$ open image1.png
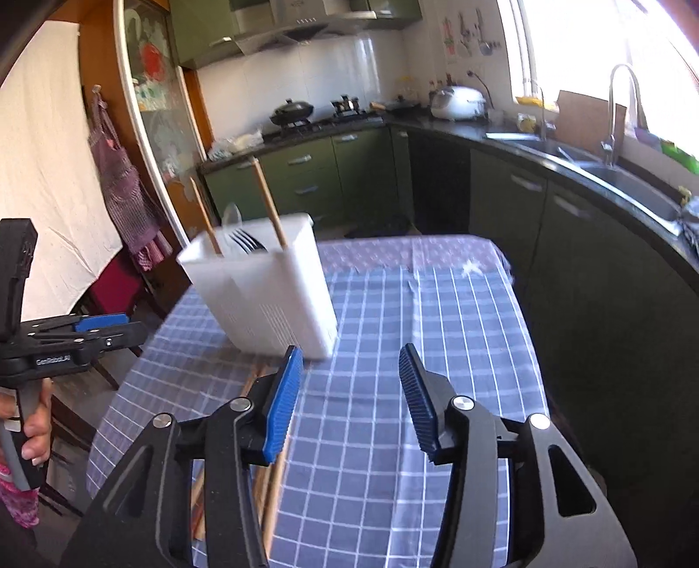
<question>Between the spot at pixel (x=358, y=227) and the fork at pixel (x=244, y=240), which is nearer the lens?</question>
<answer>The fork at pixel (x=244, y=240)</answer>
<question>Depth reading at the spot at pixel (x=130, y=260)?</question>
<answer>1163 millimetres</answer>
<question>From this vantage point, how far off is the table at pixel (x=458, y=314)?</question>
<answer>327 millimetres</answer>
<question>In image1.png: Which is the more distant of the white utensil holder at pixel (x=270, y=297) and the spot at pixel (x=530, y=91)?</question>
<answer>The spot at pixel (x=530, y=91)</answer>
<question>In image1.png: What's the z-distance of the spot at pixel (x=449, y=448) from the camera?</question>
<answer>63 millimetres</answer>
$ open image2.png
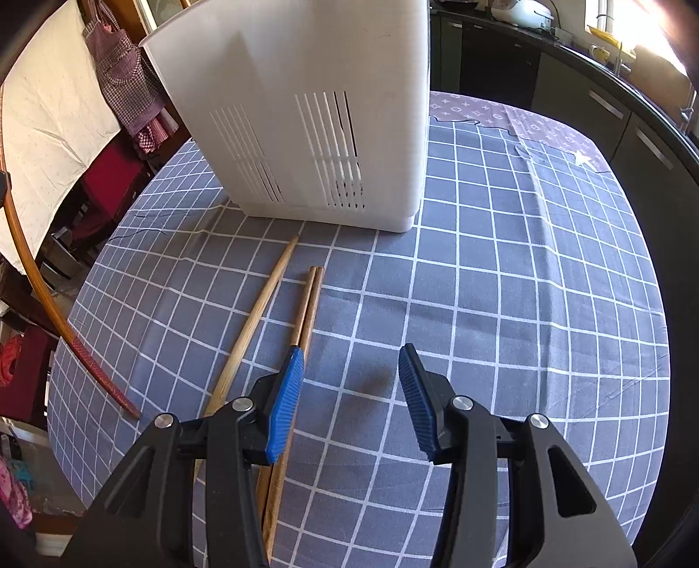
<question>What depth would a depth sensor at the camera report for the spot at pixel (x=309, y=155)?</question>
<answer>126 millimetres</answer>
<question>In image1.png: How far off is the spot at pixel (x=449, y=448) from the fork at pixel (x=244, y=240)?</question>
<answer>276 millimetres</answer>
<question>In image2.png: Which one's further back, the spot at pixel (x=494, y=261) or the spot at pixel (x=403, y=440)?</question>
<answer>The spot at pixel (x=494, y=261)</answer>
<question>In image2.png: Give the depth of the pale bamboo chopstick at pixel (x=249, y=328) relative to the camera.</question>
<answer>147 millimetres</answer>
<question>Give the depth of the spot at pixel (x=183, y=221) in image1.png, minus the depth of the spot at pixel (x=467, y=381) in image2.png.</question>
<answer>1079 millimetres</answer>
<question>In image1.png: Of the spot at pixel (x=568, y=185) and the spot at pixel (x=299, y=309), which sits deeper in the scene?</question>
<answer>The spot at pixel (x=568, y=185)</answer>
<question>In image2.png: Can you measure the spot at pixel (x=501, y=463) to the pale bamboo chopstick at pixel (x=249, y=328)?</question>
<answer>158 millimetres</answer>
